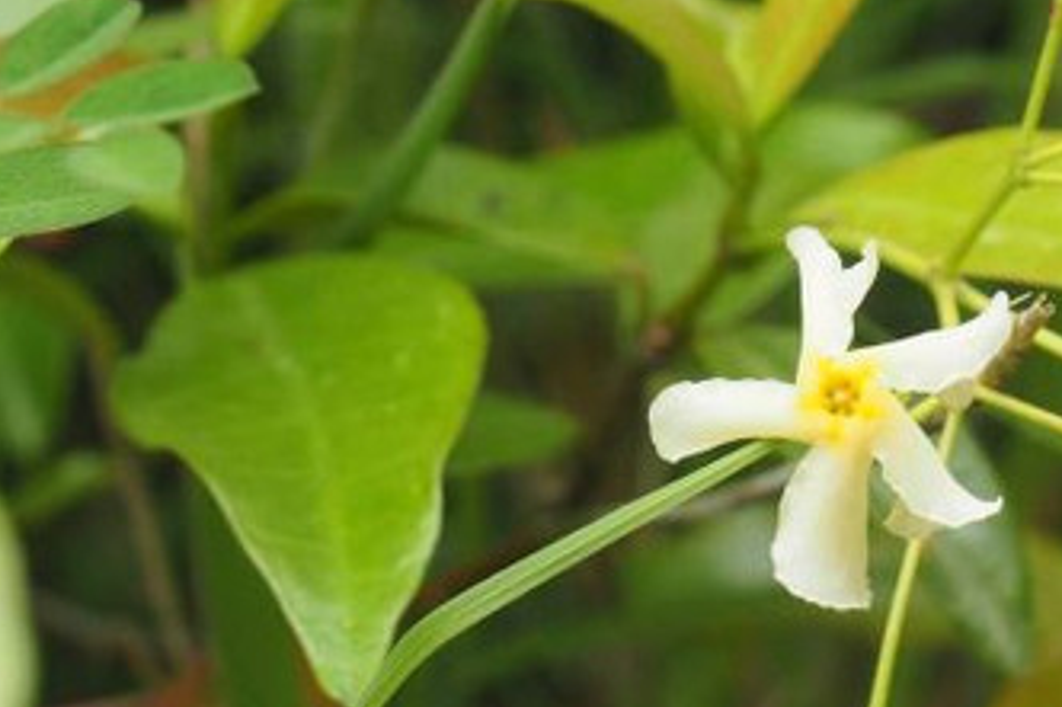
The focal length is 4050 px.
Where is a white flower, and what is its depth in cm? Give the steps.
Pixel: (842, 423)
Edge pixels: (785, 587), (874, 247)
Size in the image = √((874 - 785)² + (587 - 247)²) = 351 px
Physical size ≈ 2.3 cm
Distance from the camera = focal length × physical size / size in the image = 4050 × 2.3 / 351 = 26.5 cm
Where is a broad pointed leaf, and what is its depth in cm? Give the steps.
Pixel: (318, 430)
Edge pixels: (283, 260), (363, 689)
Size in the image = √((363 - 283)² + (689 - 260)²) = 436 px
Physical size ≈ 3.2 cm
Distance from the camera = focal length × physical size / size in the image = 4050 × 3.2 / 436 = 29.7 cm
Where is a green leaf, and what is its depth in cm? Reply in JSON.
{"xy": [1054, 228], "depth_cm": 30.6}
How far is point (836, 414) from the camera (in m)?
0.27
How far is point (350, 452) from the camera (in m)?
0.29
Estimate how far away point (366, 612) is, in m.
0.27
